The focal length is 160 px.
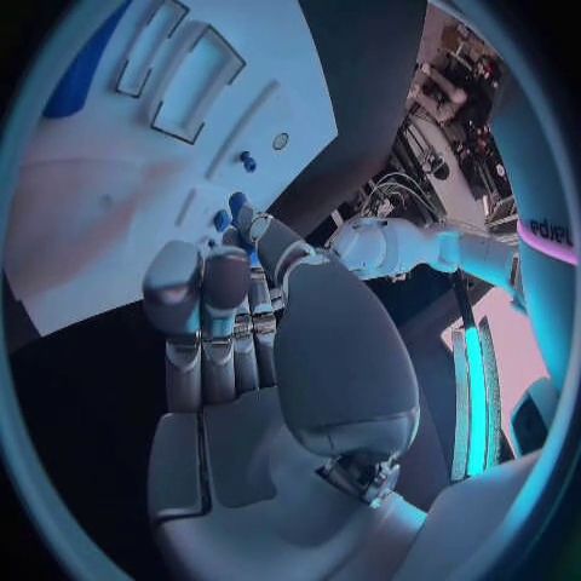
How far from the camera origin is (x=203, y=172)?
148 mm

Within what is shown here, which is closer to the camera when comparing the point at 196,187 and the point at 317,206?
the point at 196,187

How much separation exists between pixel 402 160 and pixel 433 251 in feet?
1.023

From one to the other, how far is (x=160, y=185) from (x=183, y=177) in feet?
0.082

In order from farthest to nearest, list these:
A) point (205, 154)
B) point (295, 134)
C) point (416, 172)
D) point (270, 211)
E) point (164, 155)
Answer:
point (416, 172) > point (270, 211) > point (295, 134) > point (205, 154) > point (164, 155)

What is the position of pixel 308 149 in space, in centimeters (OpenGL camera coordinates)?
(3.4, 18.2, -22.8)

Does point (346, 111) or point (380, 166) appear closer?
point (346, 111)

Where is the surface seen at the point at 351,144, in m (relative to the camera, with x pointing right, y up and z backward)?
(0.139, 0.251, -0.286)

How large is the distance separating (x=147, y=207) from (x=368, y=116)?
14.88 inches

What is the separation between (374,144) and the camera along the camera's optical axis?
33.7 cm

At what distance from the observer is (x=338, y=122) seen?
0.208m

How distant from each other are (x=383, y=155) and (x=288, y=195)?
1.332 ft

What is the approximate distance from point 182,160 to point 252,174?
9.9cm

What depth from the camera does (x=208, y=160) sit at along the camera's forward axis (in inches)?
5.52

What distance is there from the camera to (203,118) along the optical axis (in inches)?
3.53

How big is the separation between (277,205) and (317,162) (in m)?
0.107

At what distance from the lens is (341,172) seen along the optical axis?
0.377 meters

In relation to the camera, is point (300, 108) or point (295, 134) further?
point (295, 134)

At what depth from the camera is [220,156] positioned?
0.478 ft

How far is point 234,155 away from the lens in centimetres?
15.4

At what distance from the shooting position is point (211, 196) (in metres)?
0.183

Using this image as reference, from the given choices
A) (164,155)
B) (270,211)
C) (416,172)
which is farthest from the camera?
(416,172)

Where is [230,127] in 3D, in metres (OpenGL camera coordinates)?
(-0.055, 0.127, -0.125)
